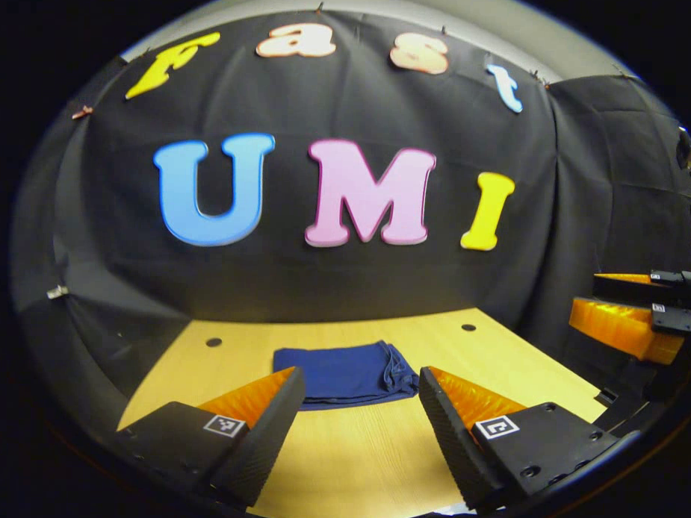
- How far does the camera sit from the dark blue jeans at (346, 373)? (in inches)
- Approx. 21.1 inches
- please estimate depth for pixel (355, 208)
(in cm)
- Approx. 58.6 centimeters
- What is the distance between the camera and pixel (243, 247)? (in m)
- Approx. 0.579 meters
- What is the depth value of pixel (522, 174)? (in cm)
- Approx. 60.6 centimeters
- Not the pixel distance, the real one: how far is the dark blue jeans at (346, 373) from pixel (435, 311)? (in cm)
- Approx. 39.4 centimeters
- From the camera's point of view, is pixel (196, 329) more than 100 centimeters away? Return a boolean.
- False
